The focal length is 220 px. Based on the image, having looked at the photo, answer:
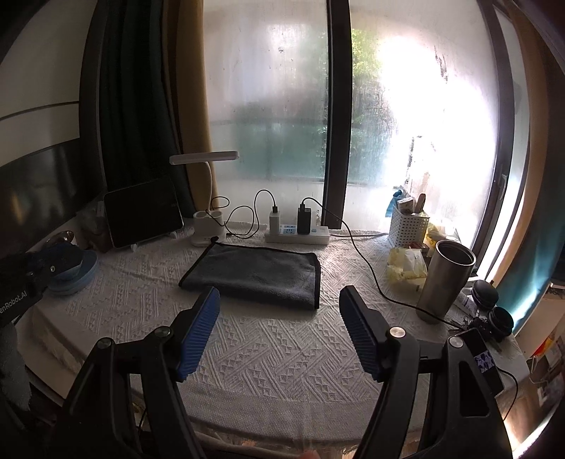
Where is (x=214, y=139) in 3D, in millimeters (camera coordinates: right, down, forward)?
(-243, -340, 724)

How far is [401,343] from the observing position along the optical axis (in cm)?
6.5

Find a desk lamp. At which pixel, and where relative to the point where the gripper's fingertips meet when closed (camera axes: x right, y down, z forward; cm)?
[208, 226], offset (-21.2, -5.5, 49.2)

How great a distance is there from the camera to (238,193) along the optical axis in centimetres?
82.0

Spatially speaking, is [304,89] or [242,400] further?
[304,89]

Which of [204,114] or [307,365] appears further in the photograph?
[204,114]

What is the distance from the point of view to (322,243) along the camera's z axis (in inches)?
24.35

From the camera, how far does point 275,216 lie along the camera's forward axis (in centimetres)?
59.8

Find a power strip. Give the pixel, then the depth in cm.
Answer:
(295,237), 61.9 cm

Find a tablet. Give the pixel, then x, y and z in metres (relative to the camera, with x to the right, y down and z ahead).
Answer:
(142, 215), at (-0.425, -0.052, 0.577)

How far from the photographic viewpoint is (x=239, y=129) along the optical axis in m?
0.704

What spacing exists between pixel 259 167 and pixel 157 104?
42.4cm

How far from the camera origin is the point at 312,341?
0.332 meters

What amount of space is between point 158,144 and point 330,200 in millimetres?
618

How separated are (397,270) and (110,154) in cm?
94.1

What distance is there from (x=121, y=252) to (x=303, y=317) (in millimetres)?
554

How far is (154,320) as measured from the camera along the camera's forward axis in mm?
345

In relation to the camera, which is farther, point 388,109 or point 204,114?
point 388,109

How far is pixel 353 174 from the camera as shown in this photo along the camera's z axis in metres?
0.717

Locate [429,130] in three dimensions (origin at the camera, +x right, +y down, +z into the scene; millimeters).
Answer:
(547, -375, 596)

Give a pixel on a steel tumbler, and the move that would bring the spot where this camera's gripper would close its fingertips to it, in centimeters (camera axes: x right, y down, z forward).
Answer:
(445, 278), offset (27.9, 4.3, 15.7)
